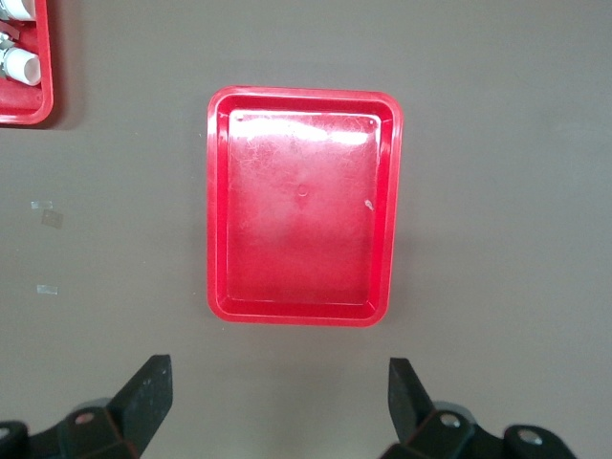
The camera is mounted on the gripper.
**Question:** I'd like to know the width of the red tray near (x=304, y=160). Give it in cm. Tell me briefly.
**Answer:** Somewhere near 26.3 cm.

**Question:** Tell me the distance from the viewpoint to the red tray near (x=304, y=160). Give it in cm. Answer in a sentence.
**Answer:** That's 53.5 cm.

